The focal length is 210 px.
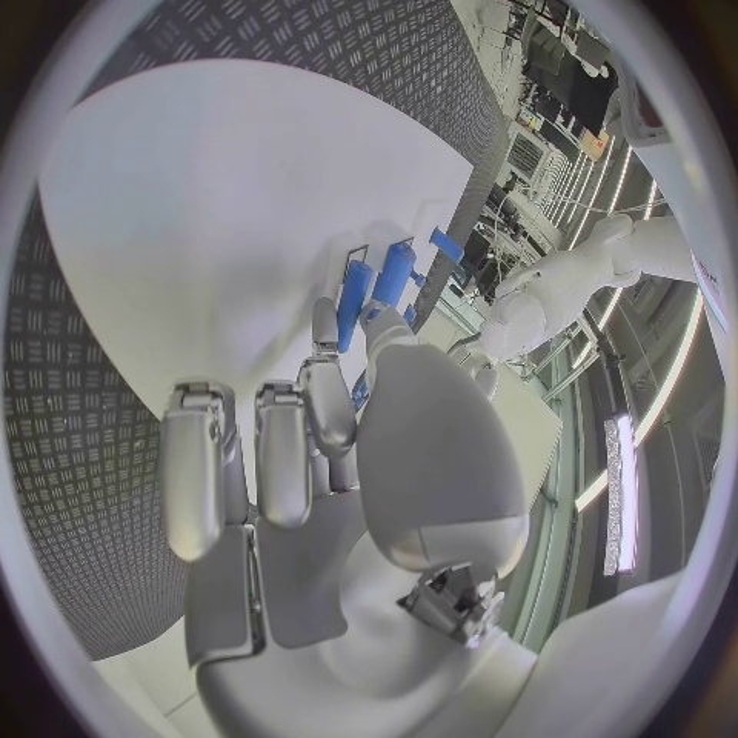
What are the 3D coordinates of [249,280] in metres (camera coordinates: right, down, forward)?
(-0.050, -0.031, 0.081)

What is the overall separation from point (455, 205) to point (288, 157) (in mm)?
292

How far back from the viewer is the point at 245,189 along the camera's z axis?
0.187 ft

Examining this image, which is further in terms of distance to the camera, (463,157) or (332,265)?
(463,157)

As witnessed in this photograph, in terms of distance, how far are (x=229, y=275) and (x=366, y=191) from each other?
0.283 ft

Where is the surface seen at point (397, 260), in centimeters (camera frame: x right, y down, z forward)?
(2.6, -6.2, 14.0)

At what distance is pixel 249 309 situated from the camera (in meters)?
0.091

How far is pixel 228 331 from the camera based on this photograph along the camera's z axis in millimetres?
86

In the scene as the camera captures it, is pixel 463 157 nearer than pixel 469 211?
Yes

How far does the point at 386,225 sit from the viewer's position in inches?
5.69

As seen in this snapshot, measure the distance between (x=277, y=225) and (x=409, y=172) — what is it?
11.2 cm

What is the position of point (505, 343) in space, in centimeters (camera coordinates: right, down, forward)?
(25.1, -3.4, 31.0)

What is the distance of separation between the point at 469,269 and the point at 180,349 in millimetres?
2009

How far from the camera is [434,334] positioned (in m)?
1.195

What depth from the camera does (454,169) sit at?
0.185 meters

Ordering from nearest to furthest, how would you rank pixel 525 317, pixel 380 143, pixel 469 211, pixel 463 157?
pixel 380 143
pixel 463 157
pixel 525 317
pixel 469 211

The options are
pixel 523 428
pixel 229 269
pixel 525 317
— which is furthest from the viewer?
pixel 523 428

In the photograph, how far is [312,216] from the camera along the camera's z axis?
89 millimetres

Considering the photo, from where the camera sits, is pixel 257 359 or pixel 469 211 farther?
pixel 469 211

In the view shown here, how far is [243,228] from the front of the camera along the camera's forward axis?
6.5cm

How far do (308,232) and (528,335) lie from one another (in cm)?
37.3

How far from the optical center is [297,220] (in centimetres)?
8.4

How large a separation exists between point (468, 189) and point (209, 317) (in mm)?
396
